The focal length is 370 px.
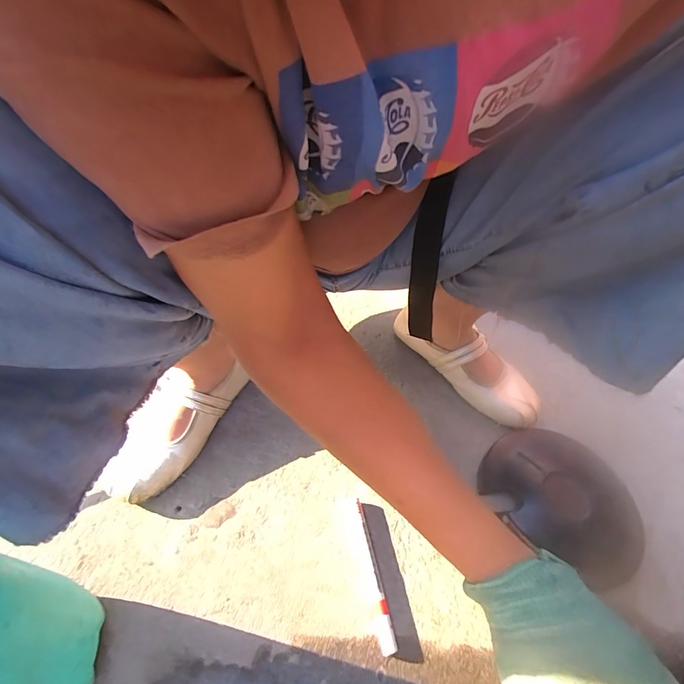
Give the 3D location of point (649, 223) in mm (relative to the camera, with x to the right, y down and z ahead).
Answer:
(218, -84, 262)

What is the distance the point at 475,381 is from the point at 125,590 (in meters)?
0.475

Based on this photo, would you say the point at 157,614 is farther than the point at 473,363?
No

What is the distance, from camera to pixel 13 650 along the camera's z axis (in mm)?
224

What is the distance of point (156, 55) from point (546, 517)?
50.7cm

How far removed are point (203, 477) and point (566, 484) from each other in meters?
0.437

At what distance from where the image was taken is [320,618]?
368 millimetres

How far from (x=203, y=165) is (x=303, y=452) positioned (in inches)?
15.58

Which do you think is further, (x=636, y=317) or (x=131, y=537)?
(x=131, y=537)

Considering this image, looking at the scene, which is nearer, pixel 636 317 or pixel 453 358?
pixel 636 317

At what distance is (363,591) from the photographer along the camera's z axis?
14.88 inches

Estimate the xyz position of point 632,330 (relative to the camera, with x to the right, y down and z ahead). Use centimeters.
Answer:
(26.0, -1.0, 33.0)

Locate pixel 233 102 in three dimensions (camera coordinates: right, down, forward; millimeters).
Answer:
(-46, -100, 155)

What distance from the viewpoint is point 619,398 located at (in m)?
0.569

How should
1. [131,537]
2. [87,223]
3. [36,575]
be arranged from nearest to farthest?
[87,223], [36,575], [131,537]

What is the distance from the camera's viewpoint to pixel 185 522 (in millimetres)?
420

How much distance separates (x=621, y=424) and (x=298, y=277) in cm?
56.1

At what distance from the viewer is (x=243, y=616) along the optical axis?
365 mm

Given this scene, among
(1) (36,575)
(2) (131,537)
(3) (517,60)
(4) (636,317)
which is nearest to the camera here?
(3) (517,60)

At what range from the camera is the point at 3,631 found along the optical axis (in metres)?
0.220

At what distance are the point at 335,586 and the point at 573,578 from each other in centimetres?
24.7

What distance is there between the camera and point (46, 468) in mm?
229

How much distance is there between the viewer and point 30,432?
221 mm
